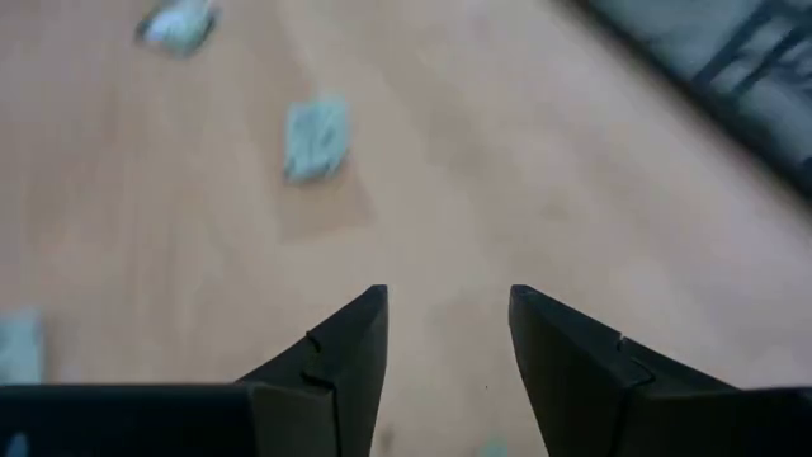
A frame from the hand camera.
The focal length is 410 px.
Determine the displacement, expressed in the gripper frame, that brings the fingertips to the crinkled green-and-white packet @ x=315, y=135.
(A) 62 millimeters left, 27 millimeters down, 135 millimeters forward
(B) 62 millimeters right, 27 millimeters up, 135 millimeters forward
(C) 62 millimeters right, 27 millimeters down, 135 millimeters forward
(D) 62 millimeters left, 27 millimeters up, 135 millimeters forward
(D)

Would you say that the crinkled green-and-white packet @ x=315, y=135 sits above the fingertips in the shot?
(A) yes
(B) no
(A)

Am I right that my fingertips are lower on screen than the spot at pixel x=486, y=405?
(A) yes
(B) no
(B)

